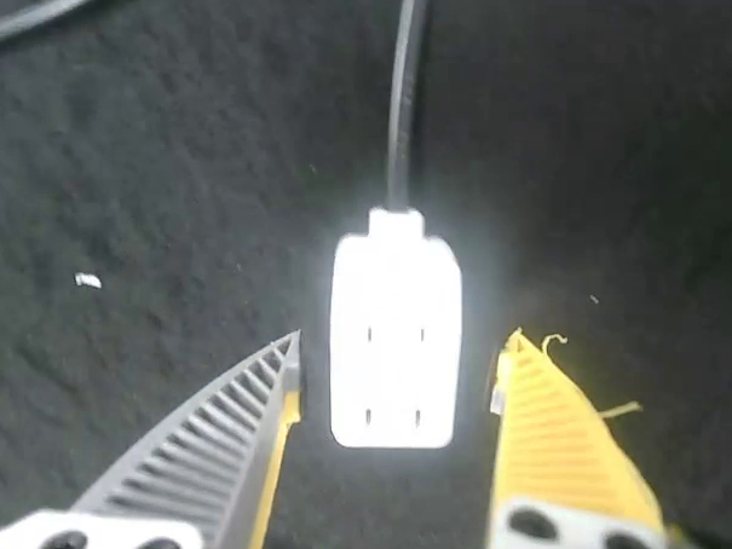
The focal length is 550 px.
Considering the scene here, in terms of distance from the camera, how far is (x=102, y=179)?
118 millimetres

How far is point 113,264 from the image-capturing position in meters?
0.126

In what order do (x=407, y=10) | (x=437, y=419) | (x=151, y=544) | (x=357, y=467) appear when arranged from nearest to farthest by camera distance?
(x=151, y=544) < (x=407, y=10) < (x=437, y=419) < (x=357, y=467)

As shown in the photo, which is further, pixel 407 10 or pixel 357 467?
pixel 357 467

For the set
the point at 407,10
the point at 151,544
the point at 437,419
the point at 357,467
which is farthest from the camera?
the point at 357,467

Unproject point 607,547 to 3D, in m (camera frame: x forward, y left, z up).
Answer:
(0.070, -0.030, -0.034)

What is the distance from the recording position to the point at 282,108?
11.3 cm

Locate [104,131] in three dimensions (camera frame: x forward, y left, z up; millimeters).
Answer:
(114, 54, 30)

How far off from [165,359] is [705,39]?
5.45 inches

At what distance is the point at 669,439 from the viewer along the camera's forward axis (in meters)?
0.149

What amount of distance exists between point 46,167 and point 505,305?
0.351 feet

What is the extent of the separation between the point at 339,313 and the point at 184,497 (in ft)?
0.151

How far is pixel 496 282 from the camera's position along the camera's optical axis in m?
0.129

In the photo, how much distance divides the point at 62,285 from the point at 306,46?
0.079 meters

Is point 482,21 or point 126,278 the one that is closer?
point 482,21

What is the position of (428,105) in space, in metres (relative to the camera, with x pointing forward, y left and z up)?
(0.113, -0.013, 0.035)

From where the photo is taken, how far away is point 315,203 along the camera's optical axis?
4.77 inches

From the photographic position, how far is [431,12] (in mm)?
106

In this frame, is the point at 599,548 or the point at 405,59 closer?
the point at 599,548

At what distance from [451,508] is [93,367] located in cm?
10.4

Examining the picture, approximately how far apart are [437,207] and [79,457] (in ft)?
0.383

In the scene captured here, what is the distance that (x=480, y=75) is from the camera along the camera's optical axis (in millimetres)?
111

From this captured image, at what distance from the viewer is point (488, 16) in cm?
10.7
